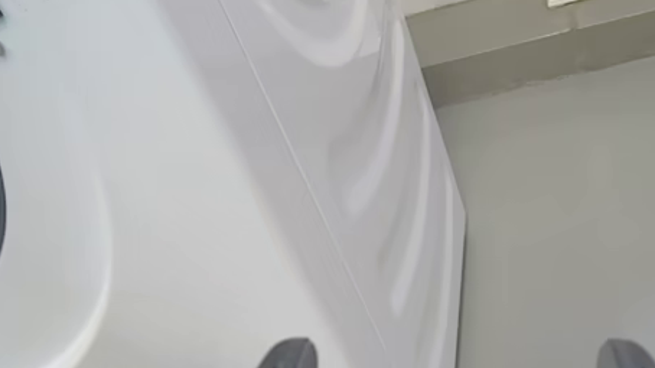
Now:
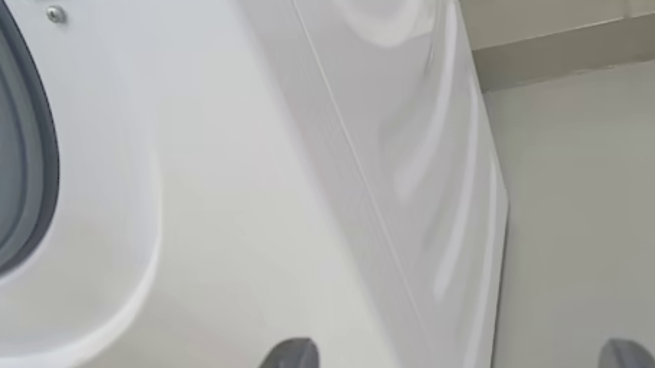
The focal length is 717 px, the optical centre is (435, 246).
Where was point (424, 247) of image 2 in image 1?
[380, 262]
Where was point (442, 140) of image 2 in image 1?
[394, 156]
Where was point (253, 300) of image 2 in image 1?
[207, 324]
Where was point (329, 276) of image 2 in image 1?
[282, 295]
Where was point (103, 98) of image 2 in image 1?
[45, 129]
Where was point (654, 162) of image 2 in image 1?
[606, 168]
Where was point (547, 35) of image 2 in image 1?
[498, 49]
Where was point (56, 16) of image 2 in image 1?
out of view
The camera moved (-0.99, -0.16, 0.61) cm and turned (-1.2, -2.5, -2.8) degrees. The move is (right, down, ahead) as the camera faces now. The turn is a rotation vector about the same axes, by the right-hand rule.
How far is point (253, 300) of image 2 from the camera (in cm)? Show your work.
In image 1: (207, 324)
Lens distortion: small
Corrected for the turn = (207, 324) rotated by (1.2, 2.5, 2.8) degrees = (238, 298)
Parallax in x = 238 − 253 = -15 px
Pixels from centre = 238 − 435 = -197 px
Depth = (focal length × move right − pixels from centre × move ahead) / parallax = (717 × (-0.99) − (-197) × 0.61) / (-15) = (-709.83 − (-120.17)) / (-15) = -589.66 / (-15) = 39.3 cm
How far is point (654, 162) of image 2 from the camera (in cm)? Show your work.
In image 1: (606, 168)
Lens distortion: small
Corrected for the turn = (606, 168) rotated by (1.2, 2.5, 2.8) degrees = (644, 161)
Parallax in x = 644 − 654 = -10 px
Pixels from centre = 644 − 435 = 209 px
Depth = (focal length × move right − pixels from centre × move ahead) / parallax = (717 × (-0.99) − 209 × 0.61) / (-10) = (-709.83 − 127.49) / (-10) = -837.32 / (-10) = 83.7 cm
